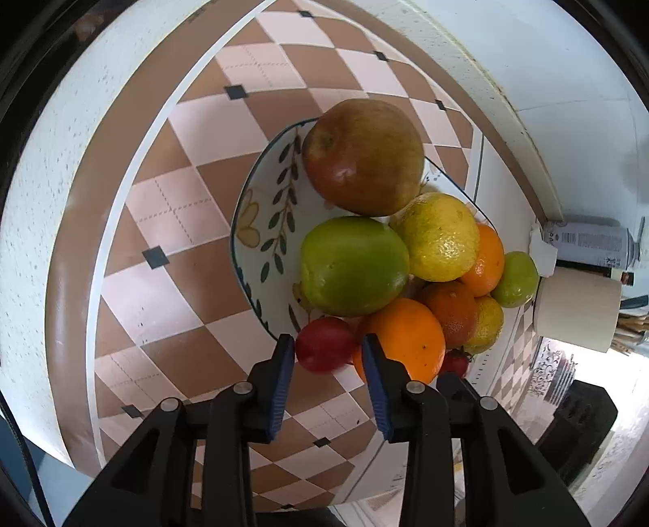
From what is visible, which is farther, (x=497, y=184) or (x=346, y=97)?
(x=497, y=184)

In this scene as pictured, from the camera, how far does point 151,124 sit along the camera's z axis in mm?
106

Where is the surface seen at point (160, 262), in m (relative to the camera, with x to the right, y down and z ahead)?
(-0.099, -0.007, 0.125)

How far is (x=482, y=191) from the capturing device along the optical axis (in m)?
0.239

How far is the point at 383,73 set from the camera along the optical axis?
0.167 metres

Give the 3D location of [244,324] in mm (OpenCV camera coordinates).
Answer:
(-53, 32, 152)

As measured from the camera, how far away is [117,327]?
0.115 meters

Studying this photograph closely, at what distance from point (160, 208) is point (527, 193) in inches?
19.29

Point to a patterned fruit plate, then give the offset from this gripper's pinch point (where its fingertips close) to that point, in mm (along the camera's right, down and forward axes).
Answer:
[259, 219], offset (-36, -65, -2)

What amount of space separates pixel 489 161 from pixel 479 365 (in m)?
0.278

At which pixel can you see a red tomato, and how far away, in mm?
(324, 345), 120 mm

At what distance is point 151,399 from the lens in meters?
0.129

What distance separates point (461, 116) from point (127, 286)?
1.154 feet

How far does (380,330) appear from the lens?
0.130 metres

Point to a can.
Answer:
(588, 243)

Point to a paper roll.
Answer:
(576, 312)

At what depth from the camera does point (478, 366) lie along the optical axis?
0.289 meters

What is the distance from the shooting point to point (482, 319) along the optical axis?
18.0cm

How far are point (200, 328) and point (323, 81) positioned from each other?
19.7 cm

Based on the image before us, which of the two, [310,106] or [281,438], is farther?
[281,438]

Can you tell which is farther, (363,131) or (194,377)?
(194,377)
